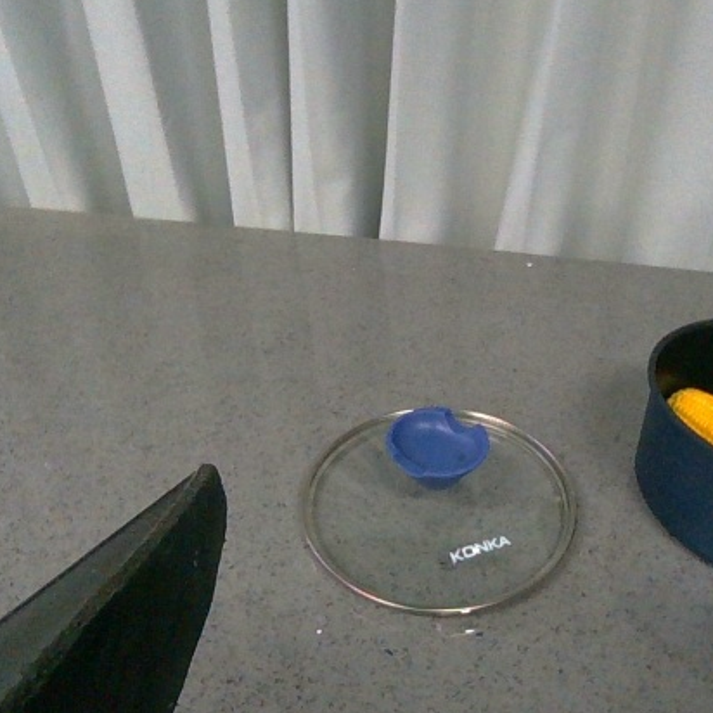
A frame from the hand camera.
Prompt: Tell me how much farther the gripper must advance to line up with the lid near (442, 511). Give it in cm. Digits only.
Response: 24

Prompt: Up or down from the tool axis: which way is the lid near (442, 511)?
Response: down

